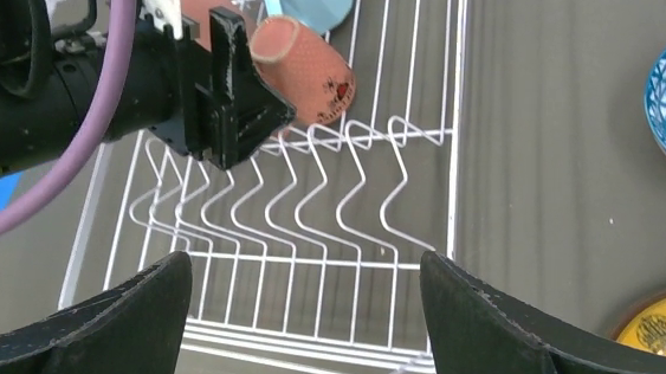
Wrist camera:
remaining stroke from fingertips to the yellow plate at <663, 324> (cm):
4.4
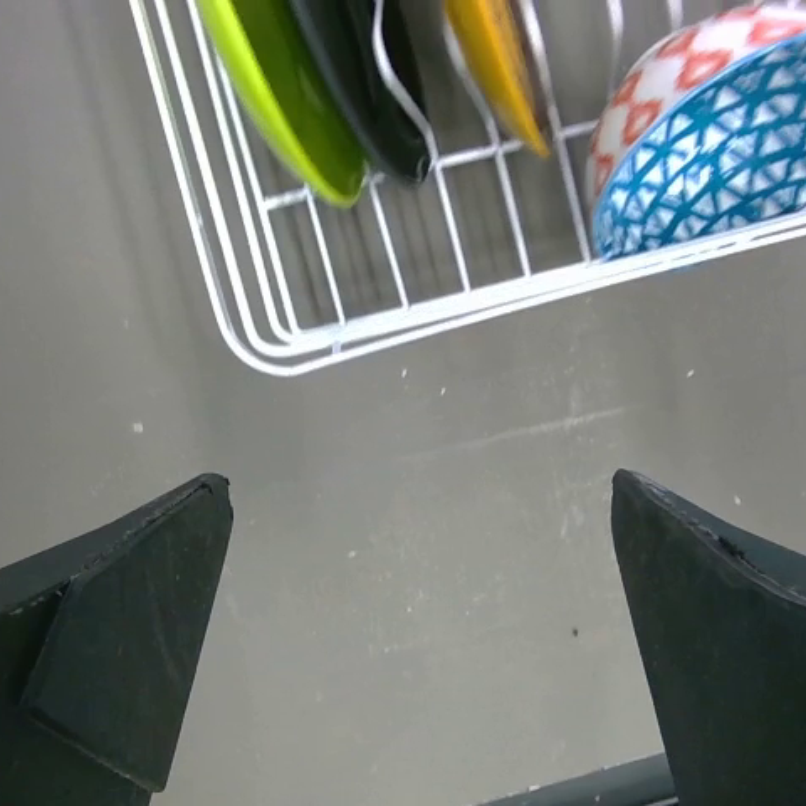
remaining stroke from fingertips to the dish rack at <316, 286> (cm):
16.6
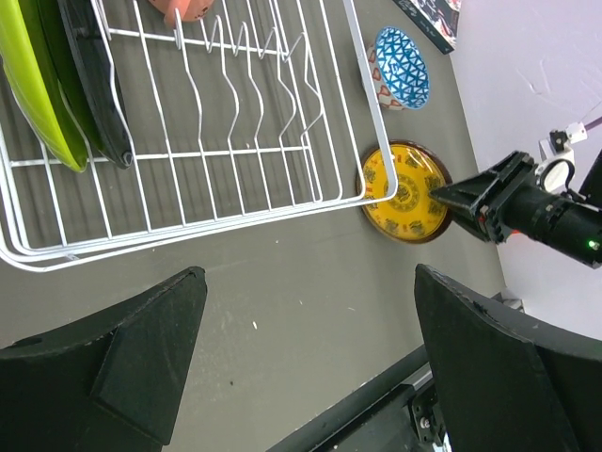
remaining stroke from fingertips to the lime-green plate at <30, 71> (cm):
8.2
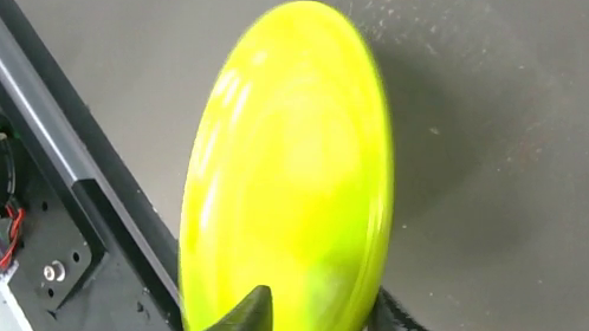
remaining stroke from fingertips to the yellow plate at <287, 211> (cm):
4.2
